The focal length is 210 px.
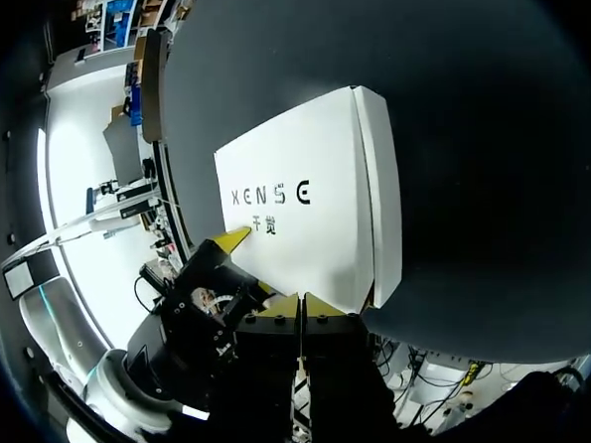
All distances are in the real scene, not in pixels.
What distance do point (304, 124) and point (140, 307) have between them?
3655 millimetres

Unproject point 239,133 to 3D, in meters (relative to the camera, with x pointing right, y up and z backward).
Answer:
(-0.074, 0.115, -0.252)

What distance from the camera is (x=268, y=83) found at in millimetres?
189

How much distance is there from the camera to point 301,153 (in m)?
0.129

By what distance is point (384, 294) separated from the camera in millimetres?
126

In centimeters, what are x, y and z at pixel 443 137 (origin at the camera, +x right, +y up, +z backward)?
(9.0, 5.2, -9.8)

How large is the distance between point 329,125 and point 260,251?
0.130 meters

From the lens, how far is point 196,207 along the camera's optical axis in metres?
0.486

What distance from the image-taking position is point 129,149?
2.066m

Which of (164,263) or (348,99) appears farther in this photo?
(164,263)

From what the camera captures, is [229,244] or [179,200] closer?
[229,244]

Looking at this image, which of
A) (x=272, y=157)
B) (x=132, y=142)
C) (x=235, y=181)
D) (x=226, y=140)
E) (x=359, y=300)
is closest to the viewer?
(x=359, y=300)

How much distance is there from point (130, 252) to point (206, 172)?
308.1 centimetres

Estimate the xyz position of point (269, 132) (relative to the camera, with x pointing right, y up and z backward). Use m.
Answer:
(-0.020, 0.067, -0.147)

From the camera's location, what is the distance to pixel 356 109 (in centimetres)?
9.7

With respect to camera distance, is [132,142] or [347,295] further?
[132,142]

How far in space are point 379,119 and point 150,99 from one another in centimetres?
196.4

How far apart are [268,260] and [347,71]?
17.4 centimetres

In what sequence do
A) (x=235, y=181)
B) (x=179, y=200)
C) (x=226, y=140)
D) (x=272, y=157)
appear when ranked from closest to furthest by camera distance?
1. (x=272, y=157)
2. (x=235, y=181)
3. (x=226, y=140)
4. (x=179, y=200)

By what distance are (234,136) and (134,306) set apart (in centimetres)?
353.7

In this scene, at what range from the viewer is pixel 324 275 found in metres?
0.136

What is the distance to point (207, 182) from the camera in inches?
15.15

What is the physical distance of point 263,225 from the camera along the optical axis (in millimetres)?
181
